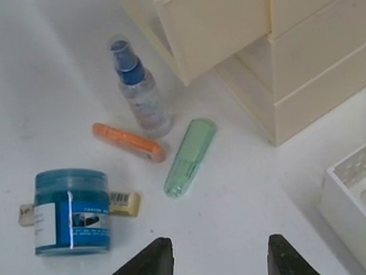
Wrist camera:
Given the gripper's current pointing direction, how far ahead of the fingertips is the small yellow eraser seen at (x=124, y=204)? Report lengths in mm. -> 182 millimetres
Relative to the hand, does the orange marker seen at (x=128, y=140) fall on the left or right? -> Left
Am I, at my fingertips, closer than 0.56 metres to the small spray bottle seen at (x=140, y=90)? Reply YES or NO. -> YES
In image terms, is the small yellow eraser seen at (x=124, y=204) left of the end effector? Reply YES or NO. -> YES
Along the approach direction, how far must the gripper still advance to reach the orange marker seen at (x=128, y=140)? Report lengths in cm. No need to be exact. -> 24 centimetres
